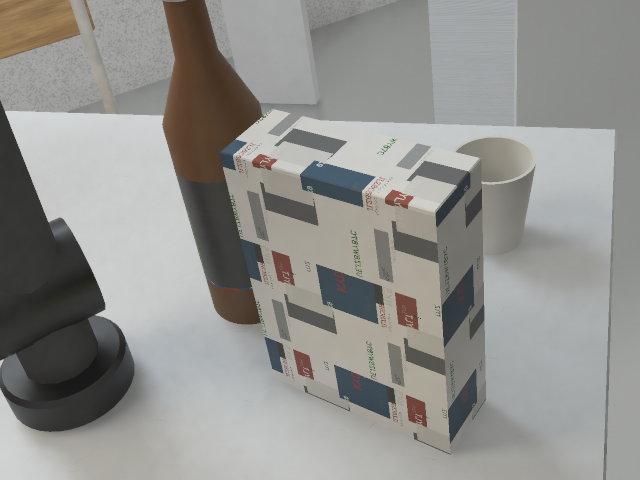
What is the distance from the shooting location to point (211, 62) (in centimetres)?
62.0

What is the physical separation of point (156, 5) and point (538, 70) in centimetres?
131.2

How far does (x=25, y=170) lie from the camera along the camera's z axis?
1.882 ft

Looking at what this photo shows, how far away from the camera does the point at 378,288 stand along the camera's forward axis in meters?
0.55

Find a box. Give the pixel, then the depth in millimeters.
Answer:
[366,270], 546 millimeters

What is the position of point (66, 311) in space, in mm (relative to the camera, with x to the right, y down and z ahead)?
(-184, 52, 633)

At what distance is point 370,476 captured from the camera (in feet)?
2.01

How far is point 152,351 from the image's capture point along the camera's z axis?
73.8 centimetres

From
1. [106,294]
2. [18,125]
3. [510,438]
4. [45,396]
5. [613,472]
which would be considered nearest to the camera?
[510,438]

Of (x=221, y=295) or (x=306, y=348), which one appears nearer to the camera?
(x=306, y=348)

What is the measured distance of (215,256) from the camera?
70.5cm

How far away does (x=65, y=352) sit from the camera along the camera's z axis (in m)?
0.66

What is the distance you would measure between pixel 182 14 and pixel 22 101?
2.57m

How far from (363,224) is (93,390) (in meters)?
0.28

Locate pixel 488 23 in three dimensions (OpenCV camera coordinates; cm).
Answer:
(40.7, -52.4, 210.5)

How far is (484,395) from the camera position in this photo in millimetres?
645

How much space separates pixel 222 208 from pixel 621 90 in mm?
2299

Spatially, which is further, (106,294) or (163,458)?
(106,294)
